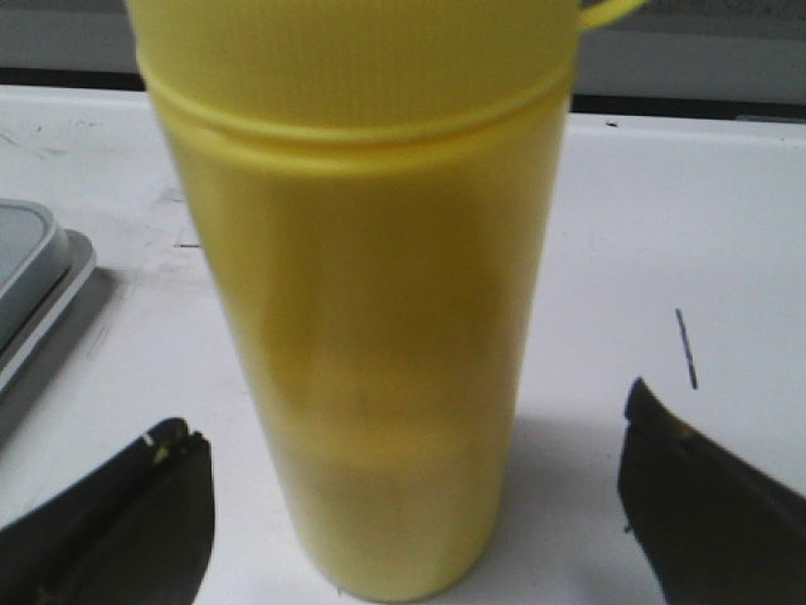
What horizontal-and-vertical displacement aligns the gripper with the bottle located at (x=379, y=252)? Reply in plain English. 0.2 in left and 1.8 in up to line up with the bottle located at (x=379, y=252).
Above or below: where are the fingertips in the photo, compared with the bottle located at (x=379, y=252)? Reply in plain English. The fingertips appear below the bottle located at (x=379, y=252) in the photo.
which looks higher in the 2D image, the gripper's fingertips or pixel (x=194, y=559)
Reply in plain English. The gripper's fingertips are higher in the 2D image.
